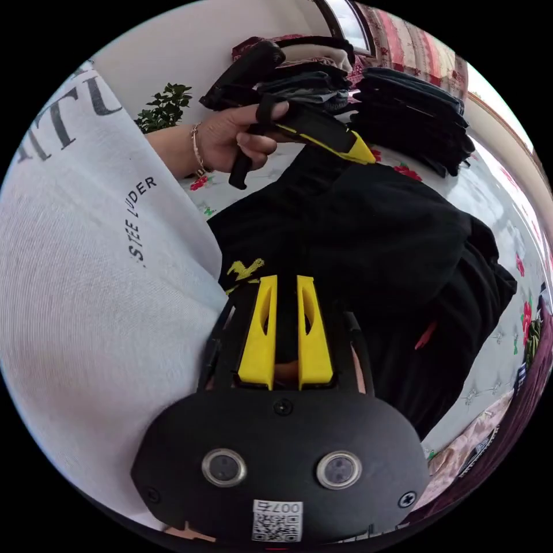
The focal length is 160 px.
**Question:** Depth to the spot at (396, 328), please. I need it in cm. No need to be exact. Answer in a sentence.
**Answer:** Along the camera's viewing axis, the spot at (396, 328) is 18 centimetres out.

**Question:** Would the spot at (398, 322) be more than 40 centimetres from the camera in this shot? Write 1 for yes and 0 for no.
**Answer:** 0

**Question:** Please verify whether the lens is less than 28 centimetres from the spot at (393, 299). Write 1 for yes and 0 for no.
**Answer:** 1

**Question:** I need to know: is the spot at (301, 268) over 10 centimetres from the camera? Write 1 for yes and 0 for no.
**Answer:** 1

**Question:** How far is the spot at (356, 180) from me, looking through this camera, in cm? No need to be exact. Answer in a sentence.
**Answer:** The distance between the camera and the spot at (356, 180) comes out to 27 centimetres.

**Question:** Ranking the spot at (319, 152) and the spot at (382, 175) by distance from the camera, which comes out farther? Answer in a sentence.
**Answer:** Given the spot at (319, 152) and the spot at (382, 175), the farther one from the lens is the spot at (319, 152).

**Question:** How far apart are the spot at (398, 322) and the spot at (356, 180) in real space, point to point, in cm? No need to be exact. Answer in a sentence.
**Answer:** The vector from the spot at (398, 322) to the spot at (356, 180) has a length of 28 centimetres.

